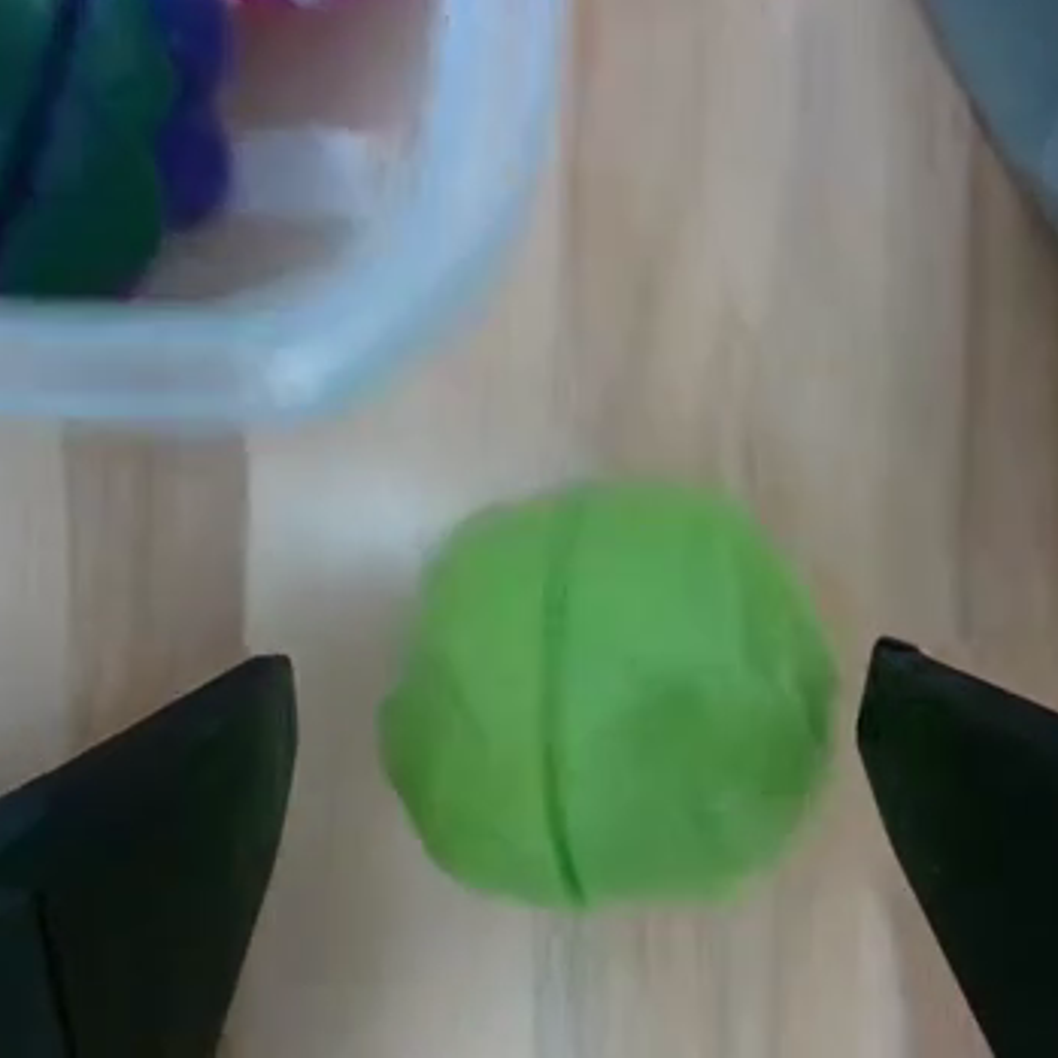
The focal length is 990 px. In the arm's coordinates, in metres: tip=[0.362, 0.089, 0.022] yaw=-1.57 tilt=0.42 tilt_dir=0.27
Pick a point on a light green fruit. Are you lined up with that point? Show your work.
Light green fruit: at (613, 689)
Going straight down, the gripper lands at: (570, 693)
Gap right in the picture ~ 0.005 m
Gap up in the picture ~ 0.002 m
Picture right, in the arm's axes = (cos(yaw), sin(yaw)) = (cos(-1.57), sin(-1.57)) = (0.001, -1.000)
Picture up, in the arm's axes = (-sin(yaw), cos(yaw)) = (1.000, 0.001)
Move = gap right * picture right + gap up * picture up = 0.005 * (0.001, -1.000) + 0.002 * (1.000, 0.001) = (0.002, -0.005) m
New position = tip + move = (0.362, 0.089) + (0.002, -0.005) = (0.364, 0.084) m
Distance to move = sqrt(0.002**2 + (-0.005)**2) = 0.005 m
Lined up (within 0.02 m)? 0.005 < 0.02, so yes
